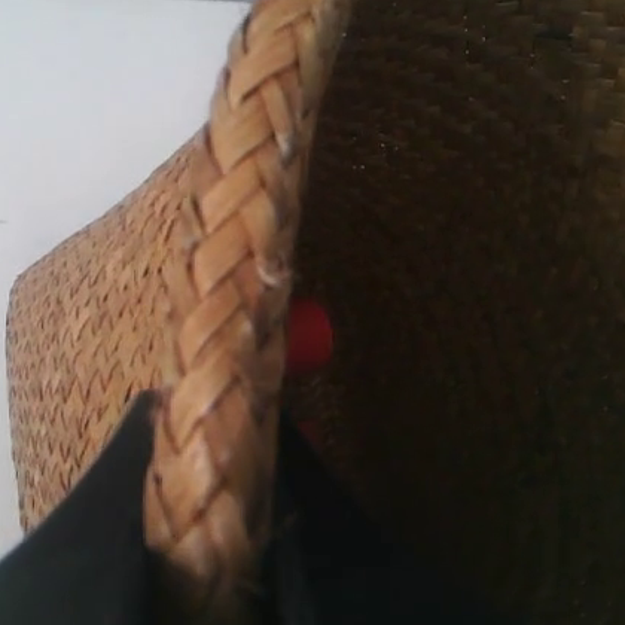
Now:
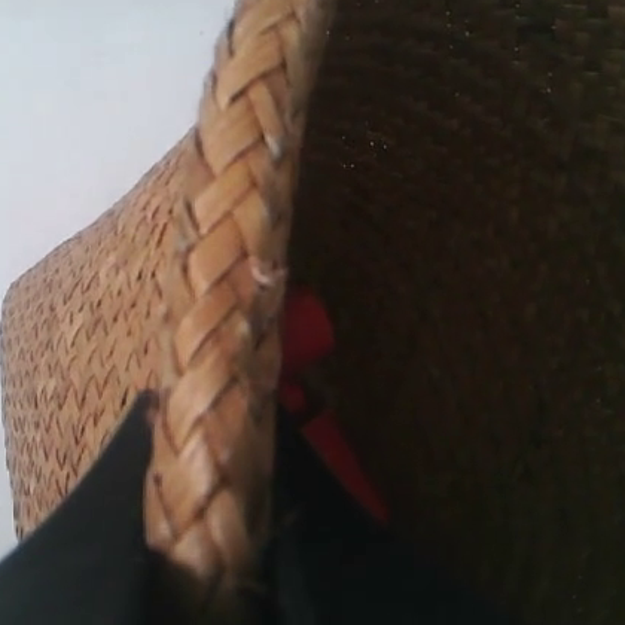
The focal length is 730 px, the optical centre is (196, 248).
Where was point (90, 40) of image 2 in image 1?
[209, 83]
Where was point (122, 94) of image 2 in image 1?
hidden
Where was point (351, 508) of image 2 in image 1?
on the gripper
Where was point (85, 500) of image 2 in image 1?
on the gripper
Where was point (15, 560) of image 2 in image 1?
on the gripper
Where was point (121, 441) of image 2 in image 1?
on the gripper
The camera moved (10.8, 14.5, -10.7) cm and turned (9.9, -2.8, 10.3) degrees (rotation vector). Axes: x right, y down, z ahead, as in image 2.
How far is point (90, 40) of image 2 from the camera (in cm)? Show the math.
Same point in image 1: (209, 83)
Lens distortion: small
Without the rotation = (209, 83) rotated by (-9.9, 2.8, -10.3) degrees = (226, 208)
Shift in y = 208 − 40 = 168 px
Pixels from centre = 208 − 248 = -40 px
Depth = (focal length × move down − pixels from centre × move ahead) / shift = (730 × 14.5 − (-40) × (-10.7)) / 168 = (10585 − 428) / 168 = 10157 / 168 = 60.5 cm
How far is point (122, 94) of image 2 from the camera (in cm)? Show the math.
Same point in image 1: hidden, so can't triangulate
Estimated depth ≈ 57.6 cm
